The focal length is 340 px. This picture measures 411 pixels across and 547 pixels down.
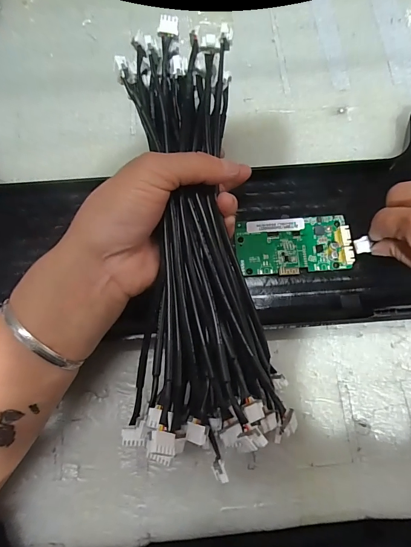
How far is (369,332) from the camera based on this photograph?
10.88 inches

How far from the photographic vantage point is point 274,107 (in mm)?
335

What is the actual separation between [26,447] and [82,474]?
0.06m

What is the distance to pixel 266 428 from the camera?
8.04 inches

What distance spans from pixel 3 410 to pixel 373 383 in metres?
0.25

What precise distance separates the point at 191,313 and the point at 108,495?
0.16m

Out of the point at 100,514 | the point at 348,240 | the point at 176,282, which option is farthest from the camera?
the point at 348,240

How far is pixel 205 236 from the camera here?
20.7cm

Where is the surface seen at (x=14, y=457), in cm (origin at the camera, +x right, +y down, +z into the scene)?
(-11.7, 11.3, 20.9)

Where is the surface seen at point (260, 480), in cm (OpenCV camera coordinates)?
(4.0, 15.1, 24.8)

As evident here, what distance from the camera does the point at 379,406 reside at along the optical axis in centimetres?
26.0

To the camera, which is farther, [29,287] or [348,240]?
[348,240]

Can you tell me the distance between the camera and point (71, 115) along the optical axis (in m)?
0.34

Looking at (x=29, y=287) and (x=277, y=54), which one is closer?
(x=29, y=287)

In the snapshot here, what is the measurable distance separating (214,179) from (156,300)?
8.0cm

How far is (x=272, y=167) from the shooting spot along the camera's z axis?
1.024ft

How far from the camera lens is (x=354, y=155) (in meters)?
0.32

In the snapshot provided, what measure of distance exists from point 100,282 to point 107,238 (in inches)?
0.96

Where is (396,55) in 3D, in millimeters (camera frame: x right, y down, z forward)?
(195, -223, 348)

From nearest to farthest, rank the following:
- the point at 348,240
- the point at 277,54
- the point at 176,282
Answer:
the point at 176,282, the point at 348,240, the point at 277,54

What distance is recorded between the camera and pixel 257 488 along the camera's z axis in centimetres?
24.6

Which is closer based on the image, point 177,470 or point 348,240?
point 177,470

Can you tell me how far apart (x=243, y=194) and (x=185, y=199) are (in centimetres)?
10.1
